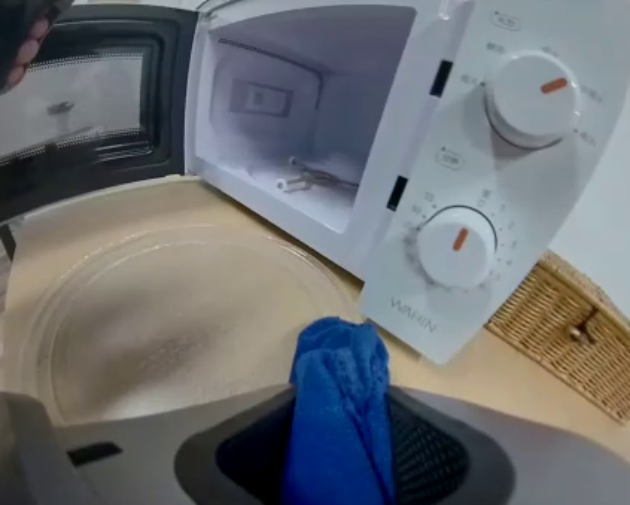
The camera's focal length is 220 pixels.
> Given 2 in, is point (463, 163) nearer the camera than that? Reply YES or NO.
NO
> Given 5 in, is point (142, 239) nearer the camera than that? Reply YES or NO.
NO
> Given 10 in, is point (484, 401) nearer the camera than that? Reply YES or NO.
YES
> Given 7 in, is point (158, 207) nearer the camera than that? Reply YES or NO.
NO
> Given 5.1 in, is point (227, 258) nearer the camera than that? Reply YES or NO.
NO
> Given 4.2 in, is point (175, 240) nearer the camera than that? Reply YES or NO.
NO
